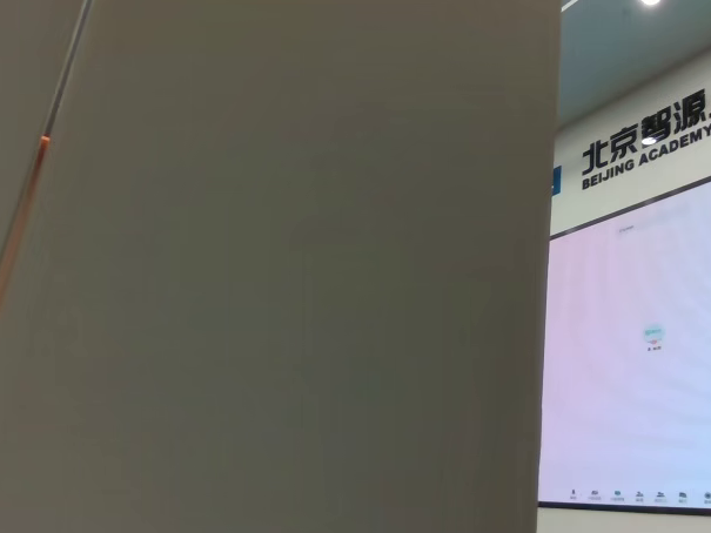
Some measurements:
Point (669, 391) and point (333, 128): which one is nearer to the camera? point (333, 128)
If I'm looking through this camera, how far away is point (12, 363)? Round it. 0.4 meters
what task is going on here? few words unclear, view mostly blocked by a plain surface
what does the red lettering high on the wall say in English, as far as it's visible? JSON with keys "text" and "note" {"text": "BEIJING ACADEMY", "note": "the lettering is black, not red, and it's cut off at the right edge"}
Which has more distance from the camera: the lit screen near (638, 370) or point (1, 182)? the lit screen near (638, 370)
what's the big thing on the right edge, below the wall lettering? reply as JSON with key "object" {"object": "large display screen"}
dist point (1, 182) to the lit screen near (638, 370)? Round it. 4.9 meters
